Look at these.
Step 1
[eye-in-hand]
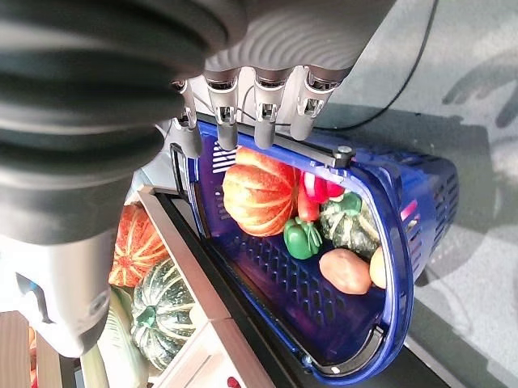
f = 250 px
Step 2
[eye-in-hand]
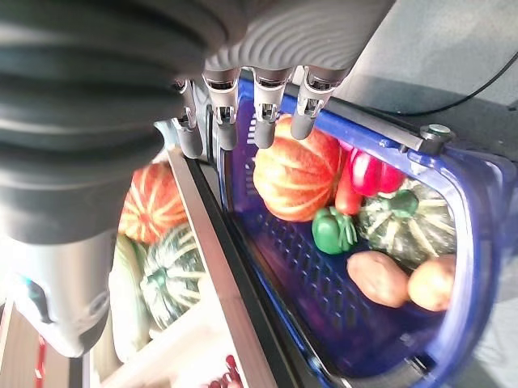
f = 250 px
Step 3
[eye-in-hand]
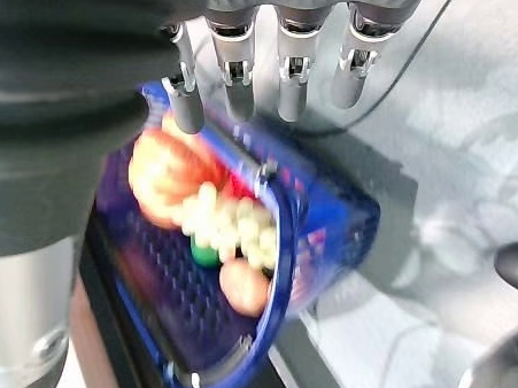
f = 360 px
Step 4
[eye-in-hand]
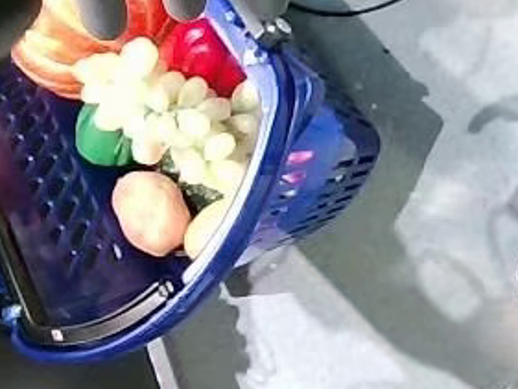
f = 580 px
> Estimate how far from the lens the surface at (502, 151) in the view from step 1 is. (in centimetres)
42.6
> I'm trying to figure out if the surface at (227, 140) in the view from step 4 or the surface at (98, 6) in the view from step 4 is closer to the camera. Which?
surface at (98, 6) in the view from step 4
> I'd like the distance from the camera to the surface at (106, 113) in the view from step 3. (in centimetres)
6.1
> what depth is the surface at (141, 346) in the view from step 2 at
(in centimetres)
53.5
